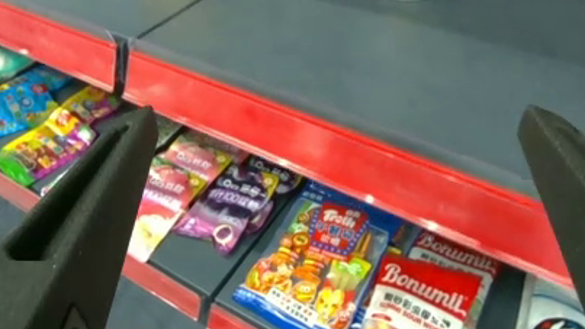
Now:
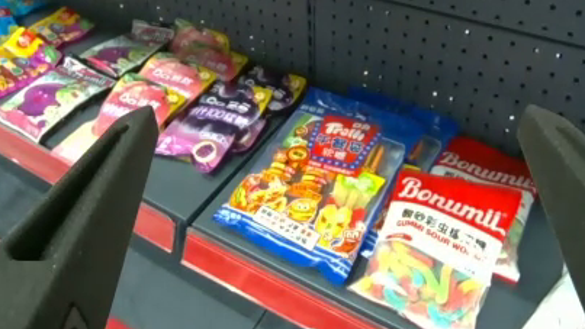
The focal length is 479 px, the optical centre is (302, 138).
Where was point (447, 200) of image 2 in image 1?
[421, 285]
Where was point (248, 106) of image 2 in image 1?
[259, 190]
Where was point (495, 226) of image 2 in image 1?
[458, 308]
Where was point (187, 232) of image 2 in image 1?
[211, 306]
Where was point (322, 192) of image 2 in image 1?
[321, 275]
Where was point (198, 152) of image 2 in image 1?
[218, 234]
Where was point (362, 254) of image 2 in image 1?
[352, 327]
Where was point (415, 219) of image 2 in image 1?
[394, 302]
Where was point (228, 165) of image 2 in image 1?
[243, 245]
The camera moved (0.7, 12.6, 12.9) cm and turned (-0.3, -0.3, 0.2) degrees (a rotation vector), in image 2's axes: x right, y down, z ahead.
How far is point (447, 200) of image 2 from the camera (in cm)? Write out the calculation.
In image 1: (421, 285)
Lens distortion: small
With the camera's turn undone = (421, 285) rotated by (0.3, 0.3, -0.2) degrees = (424, 282)
Shift in y = 282 - 200 = 82 px
Pixels from centre = 282 - 138 = 144 px
Depth = (focal length * move down - pixels from centre * move ahead) / shift = (479 * 12.6 - 144 * 12.9) / 82 = (6035.4 - 1857.6) / 82 = 4177.8 / 82 = 50.9 cm
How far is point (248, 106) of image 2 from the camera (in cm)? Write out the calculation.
In image 1: (259, 190)
Lens distortion: small
With the camera's turn undone = (259, 190) rotated by (0.3, 0.3, -0.2) degrees = (262, 188)
Shift in y = 188 - 106 = 82 px
Pixels from centre = 188 - 138 = 50 px
Depth = (focal length * move down - pixels from centre * move ahead) / shift = (479 * 12.6 - 50 * 12.9) / 82 = (6035.4 - 645) / 82 = 5390.4 / 82 = 65.7 cm
